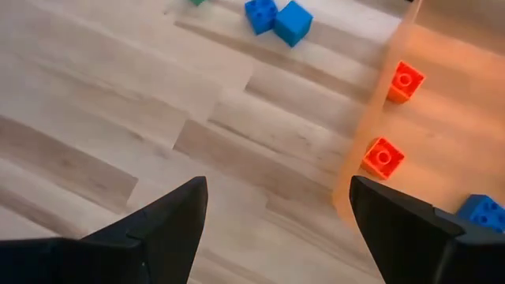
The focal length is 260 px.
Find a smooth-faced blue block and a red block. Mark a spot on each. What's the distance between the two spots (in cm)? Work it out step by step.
Smooth-faced blue block: pixel (256, 15), depth ~ 28.4 cm
Red block: pixel (383, 158), depth ~ 25.9 cm
Difference across the image ~ 20.3 cm
Depth difference = 28.4 - 25.9 = 2.5 cm
Straight-line distance = sqrt(difference across the image**2 + depth difference**2) = sqrt(20.3**2 + 2.5**2) = 20.5 cm
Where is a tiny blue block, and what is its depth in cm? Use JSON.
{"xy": [293, 20], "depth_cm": 27.1}
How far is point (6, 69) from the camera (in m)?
0.301
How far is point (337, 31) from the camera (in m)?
0.300
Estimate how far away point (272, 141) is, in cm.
28.1
